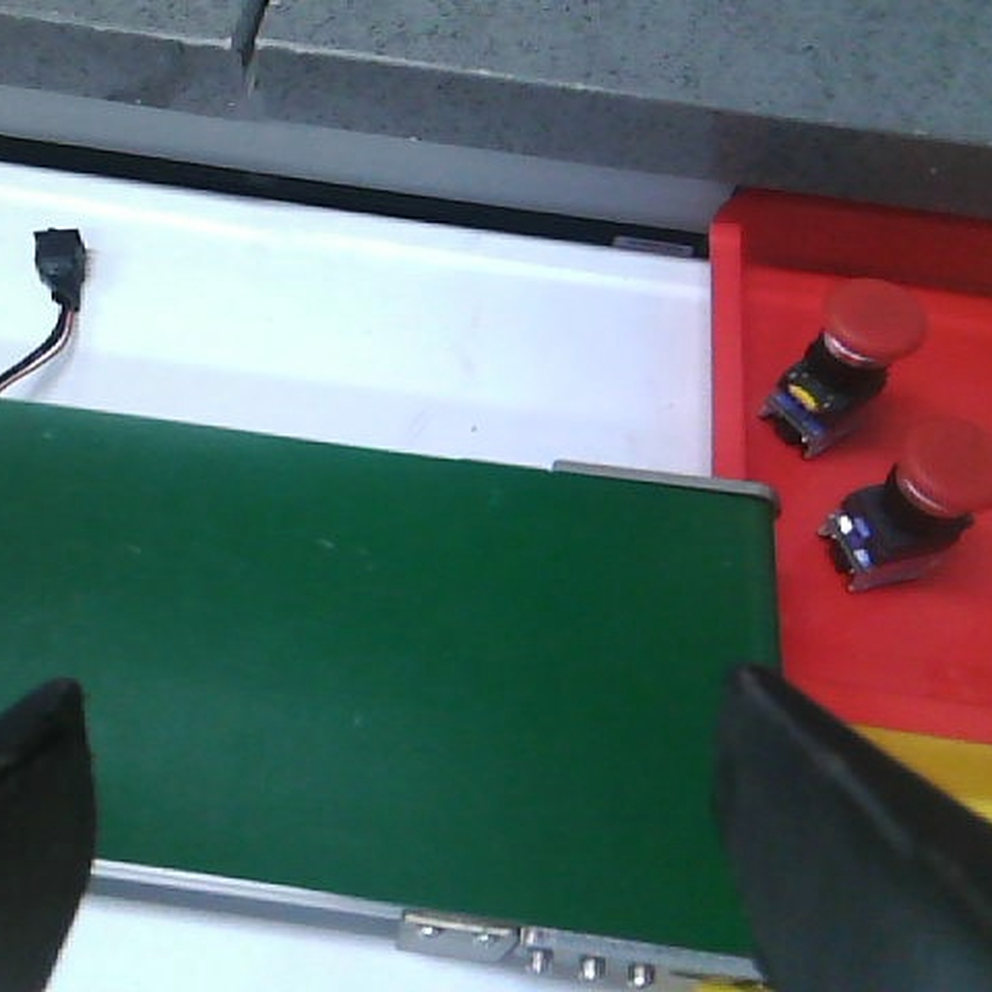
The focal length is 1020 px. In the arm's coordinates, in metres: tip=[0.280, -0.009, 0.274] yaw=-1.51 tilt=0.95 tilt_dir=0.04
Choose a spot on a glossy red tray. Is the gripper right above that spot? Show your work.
Glossy red tray: pixel (860, 658)
Where the gripper would land: (411, 984)
Offset right in the picture ≈ 0.174 m
Offset up in the picture ≈ 0.118 m
Picture right, in the arm's axes = (cos(yaw), sin(yaw)) = (cos(-1.51), sin(-1.51)) = (0.061, -0.998)
Picture up, in the arm's axes = (-sin(yaw), cos(yaw)) = (0.998, 0.061)
Move = offset right · picture right + offset up · picture up = 0.174 · (0.061, -0.998) + 0.118 · (0.998, 0.061) = (0.128, -0.166) m
New position = tip + move = (0.280, -0.009) + (0.128, -0.166) = (0.408, -0.175) m
Distance to move = √(0.128² + (-0.166)²) = 0.210 m
Lined up (within 0.02 m)? 0.210 ≥ 0.02, so no
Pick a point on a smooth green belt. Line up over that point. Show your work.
Smooth green belt: pixel (263, 643)
Where the gripper would land: (411, 984)
Offset right in the picture ≈ -0.044 m
Offset up in the picture ≈ 0.095 m
Picture right, in the arm's axes = (cos(yaw), sin(yaw)) = (cos(-1.51), sin(-1.51)) = (0.061, -0.998)
Picture up, in the arm's axes = (-sin(yaw), cos(yaw)) = (0.998, 0.061)
Move = offset right · picture right + offset up · picture up = -0.044 · (0.061, -0.998) + 0.095 · (0.998, 0.061) = (0.092, 0.050) m
New position = tip + move = (0.280, -0.009) + (0.092, 0.050) = (0.372, 0.041) m
Distance to move = √(0.092² + 0.050²) = 0.105 m
Lined up to begin with (within 0.02 m)? 0.105 ≥ 0.02, so no
